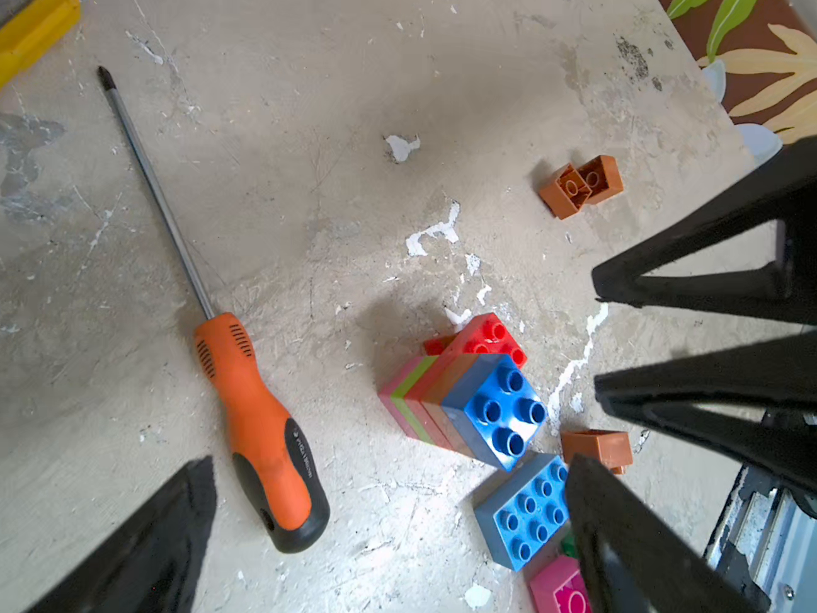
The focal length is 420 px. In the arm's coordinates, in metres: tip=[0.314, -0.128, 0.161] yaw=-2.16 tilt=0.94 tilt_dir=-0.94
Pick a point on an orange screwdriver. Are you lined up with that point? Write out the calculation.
Orange screwdriver: at (273, 459)
Spot straight below the gripper: (289, 457)
Gap right in the image ≈ -0.007 m
Gap up in the image ≈ 0.000 m
Image right, in the arm's axes = (cos(yaw), sin(yaw)) = (cos(-2.16), sin(-2.16)) = (-0.556, -0.831)
Image up, in the arm's axes = (-sin(yaw), cos(yaw)) = (0.831, -0.556)
Move = gap right × image right + gap up × image up = -0.007 × (-0.556, -0.831) + 0.000 × (0.831, -0.556) = (0.004, 0.006) m
Target = tip + move = (0.314, -0.128) + (0.004, 0.006) = (0.318, -0.122) m
Length of the move = √(0.004² + 0.006²) = 0.007 m
Lined up (within 0.02 m)? 0.007 < 0.02, so yes
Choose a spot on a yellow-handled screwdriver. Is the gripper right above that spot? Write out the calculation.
Yellow-handled screwdriver: at (21, 41)
Spot straight below the gripper: (289, 457)
Gap right in the image ≈ -0.149 m
Gap up in the image ≈ 0.180 m
Image right, in the arm's axes = (cos(yaw), sin(yaw)) = (cos(-2.16), sin(-2.16)) = (-0.556, -0.831)
Image up, in the arm's axes = (-sin(yaw), cos(yaw)) = (0.831, -0.556)
Move = gap right × image right + gap up × image up = -0.149 × (-0.556, -0.831) + 0.180 × (0.831, -0.556) = (0.232, 0.024) m
Target = tip + move = (0.314, -0.128) + (0.232, 0.024) = (0.546, -0.104) m
Length of the move = √(0.232² + 0.024²) = 0.233 m
Lined up (within 0.02 m)? 0.233 ≥ 0.02, so no
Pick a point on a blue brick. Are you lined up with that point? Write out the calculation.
Blue brick: at (496, 409)
Spot straight below the gripper: (289, 457)
Gap right in the image ≈ 0.068 m
Gap up in the image ≈ 0.018 m
Image right, in the arm's axes = (cos(yaw), sin(yaw)) = (cos(-2.16), sin(-2.16)) = (-0.556, -0.831)
Image up, in the arm's axes = (-sin(yaw), cos(yaw)) = (0.831, -0.556)
Move = gap right × image right + gap up × image up = 0.068 × (-0.556, -0.831) + 0.018 × (0.831, -0.556) = (-0.023, -0.067) m
Target = tip + move = (0.314, -0.128) + (-0.023, -0.067) = (0.291, -0.195) m
Length of the move = √((-0.023)² + (-0.067)²) = 0.071 m
Lined up (within 0.02 m)? 0.071 ≥ 0.02, so no
